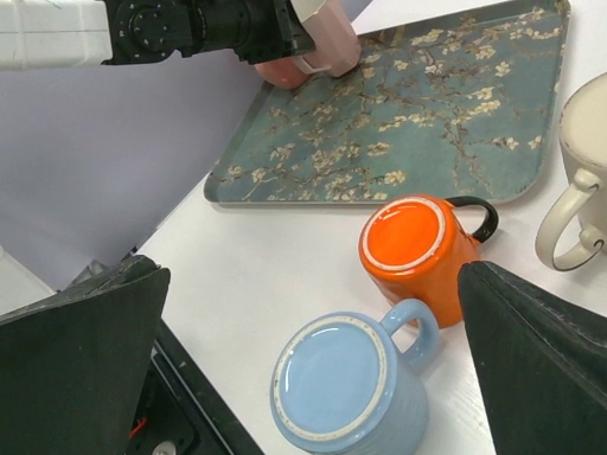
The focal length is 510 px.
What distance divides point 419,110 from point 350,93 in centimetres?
12.6

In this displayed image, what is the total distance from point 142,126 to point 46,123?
12.6cm

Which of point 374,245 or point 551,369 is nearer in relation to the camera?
point 551,369

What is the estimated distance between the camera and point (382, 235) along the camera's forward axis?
0.41 m

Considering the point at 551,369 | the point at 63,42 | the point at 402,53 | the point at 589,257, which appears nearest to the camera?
the point at 551,369

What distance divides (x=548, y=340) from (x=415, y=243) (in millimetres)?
302

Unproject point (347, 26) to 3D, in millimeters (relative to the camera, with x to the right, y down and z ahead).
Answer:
(60, -269, 671)

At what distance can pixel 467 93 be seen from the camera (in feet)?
1.87

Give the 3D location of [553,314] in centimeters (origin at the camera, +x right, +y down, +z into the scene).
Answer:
(4.8, 1.7, 9.8)

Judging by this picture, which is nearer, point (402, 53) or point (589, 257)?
point (589, 257)

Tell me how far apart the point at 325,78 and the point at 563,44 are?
12.89 inches

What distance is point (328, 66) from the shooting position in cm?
69.4

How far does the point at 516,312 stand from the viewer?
108mm

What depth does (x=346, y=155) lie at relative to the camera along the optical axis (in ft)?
2.02

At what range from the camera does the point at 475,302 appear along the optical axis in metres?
0.14

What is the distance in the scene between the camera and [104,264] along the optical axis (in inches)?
31.19

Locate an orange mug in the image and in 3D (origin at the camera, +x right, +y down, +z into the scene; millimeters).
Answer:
(419, 245), at (88, 14, 389)

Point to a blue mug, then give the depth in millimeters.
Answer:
[347, 388], 354 millimeters

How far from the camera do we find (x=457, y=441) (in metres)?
0.38
